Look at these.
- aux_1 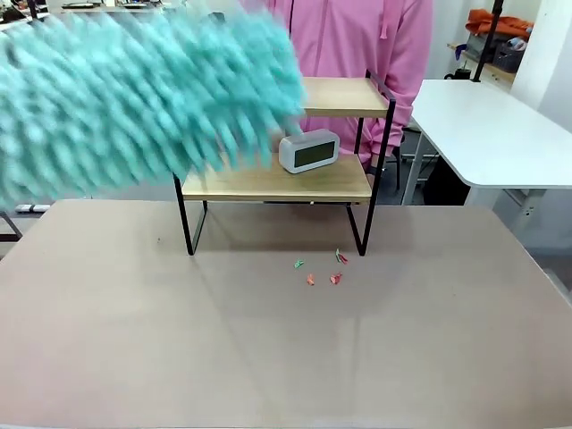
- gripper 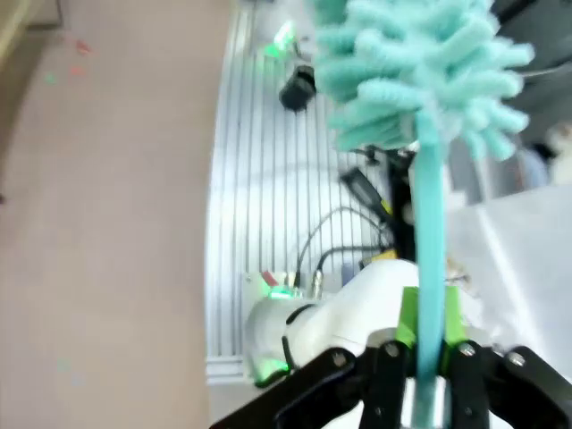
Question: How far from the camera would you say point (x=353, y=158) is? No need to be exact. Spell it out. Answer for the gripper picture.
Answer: eight hundred ninety-two millimetres

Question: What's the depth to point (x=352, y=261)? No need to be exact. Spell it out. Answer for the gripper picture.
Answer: seven hundred forty millimetres

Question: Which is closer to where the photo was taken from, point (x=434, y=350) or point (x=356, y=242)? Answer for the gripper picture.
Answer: point (x=434, y=350)

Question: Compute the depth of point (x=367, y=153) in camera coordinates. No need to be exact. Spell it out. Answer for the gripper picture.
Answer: nine hundred nineteen millimetres

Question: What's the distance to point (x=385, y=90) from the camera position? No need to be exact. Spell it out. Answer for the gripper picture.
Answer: one hundred millimetres

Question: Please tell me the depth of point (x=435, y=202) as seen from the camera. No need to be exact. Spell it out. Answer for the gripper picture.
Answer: one hundred seven millimetres

